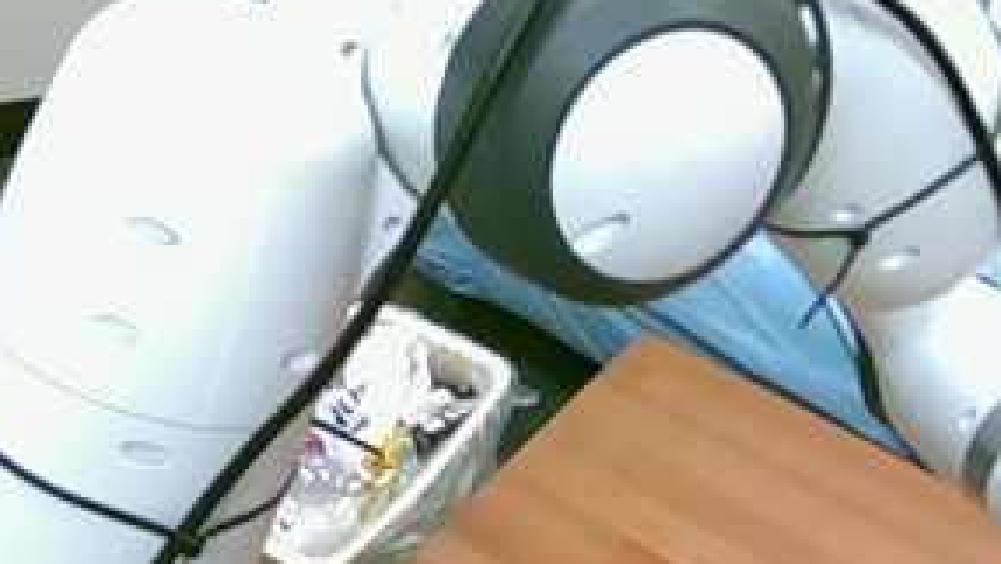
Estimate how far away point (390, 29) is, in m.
0.401
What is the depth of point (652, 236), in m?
0.369
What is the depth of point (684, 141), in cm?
35.6
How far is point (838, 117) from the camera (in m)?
0.453
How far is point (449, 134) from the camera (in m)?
0.372
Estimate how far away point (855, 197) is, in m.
0.481
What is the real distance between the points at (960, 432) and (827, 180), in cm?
26.2
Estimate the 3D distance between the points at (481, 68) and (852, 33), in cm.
14.0
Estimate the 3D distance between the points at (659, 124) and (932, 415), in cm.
40.4
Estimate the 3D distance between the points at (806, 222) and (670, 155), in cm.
15.7
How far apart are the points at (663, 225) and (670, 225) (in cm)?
0.2
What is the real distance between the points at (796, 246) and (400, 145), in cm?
17.6
